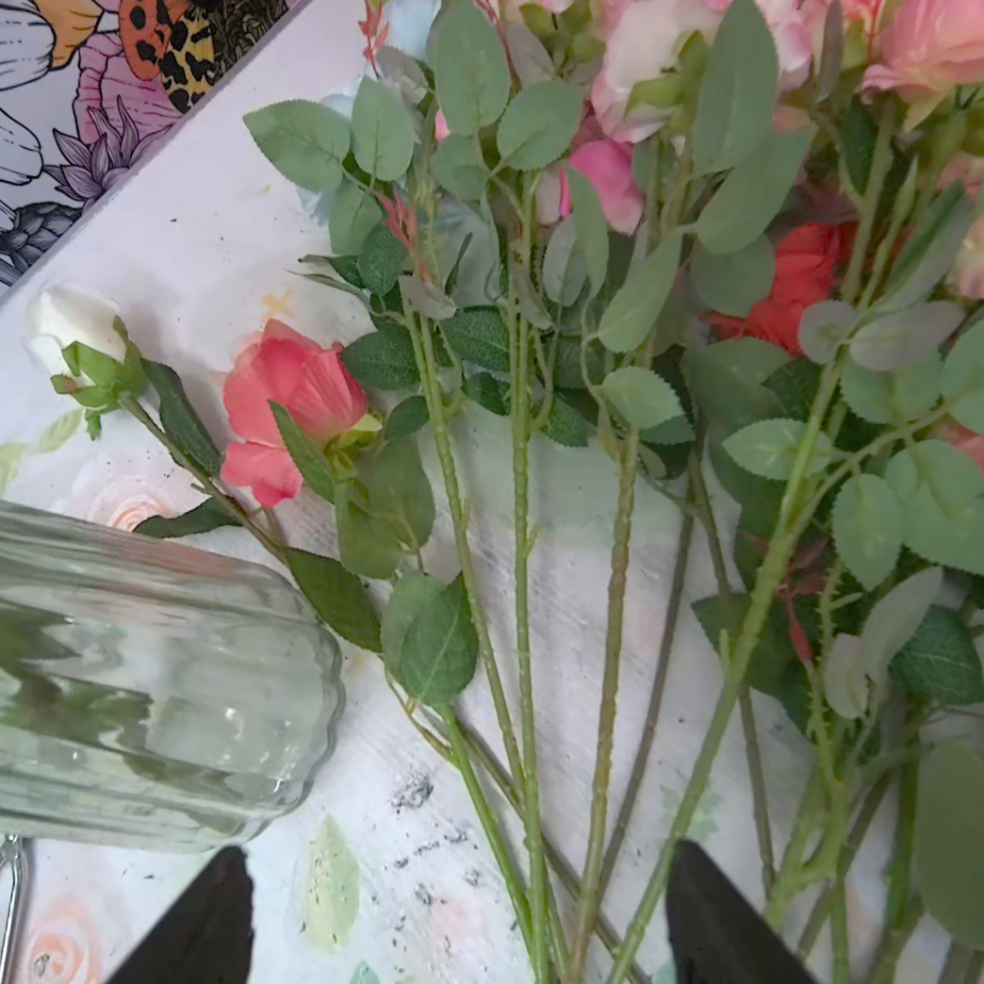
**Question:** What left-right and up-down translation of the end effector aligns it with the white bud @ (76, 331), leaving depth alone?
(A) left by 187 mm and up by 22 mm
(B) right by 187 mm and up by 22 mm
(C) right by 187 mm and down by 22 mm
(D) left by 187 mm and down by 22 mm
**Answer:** (A) left by 187 mm and up by 22 mm

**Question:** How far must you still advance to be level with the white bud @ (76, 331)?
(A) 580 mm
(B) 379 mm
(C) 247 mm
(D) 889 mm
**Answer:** (C) 247 mm

